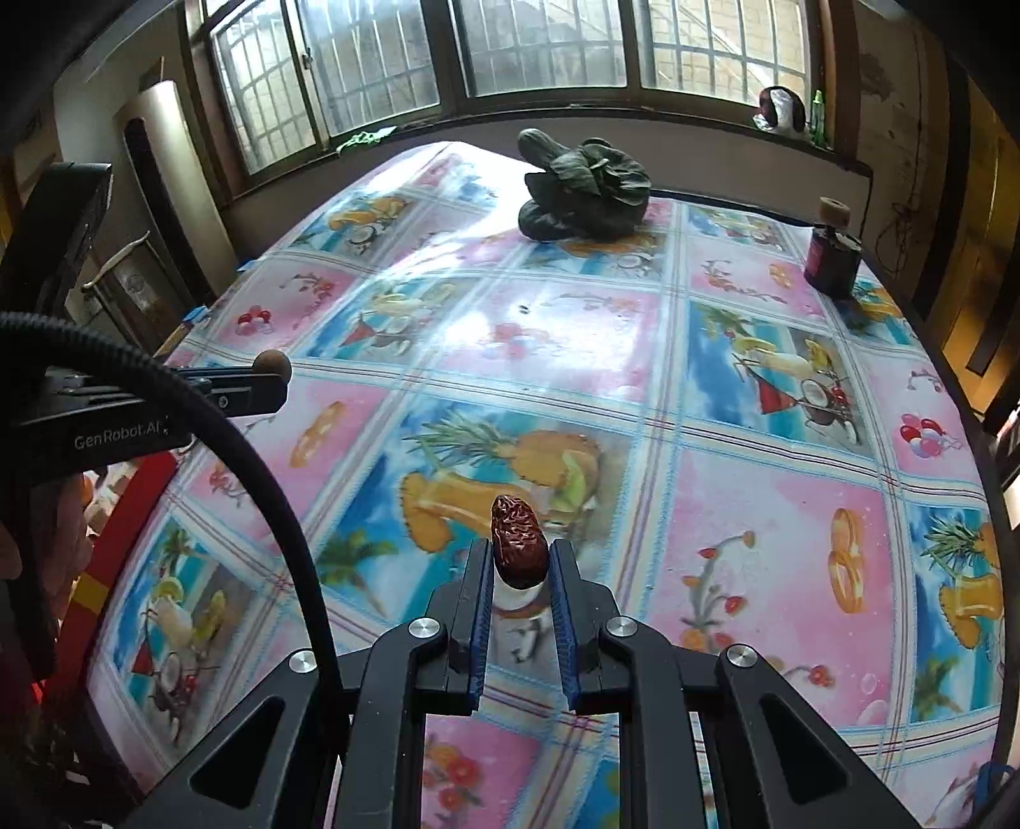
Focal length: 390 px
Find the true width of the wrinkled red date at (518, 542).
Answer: 16 mm
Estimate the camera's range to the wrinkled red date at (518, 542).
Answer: 121 mm
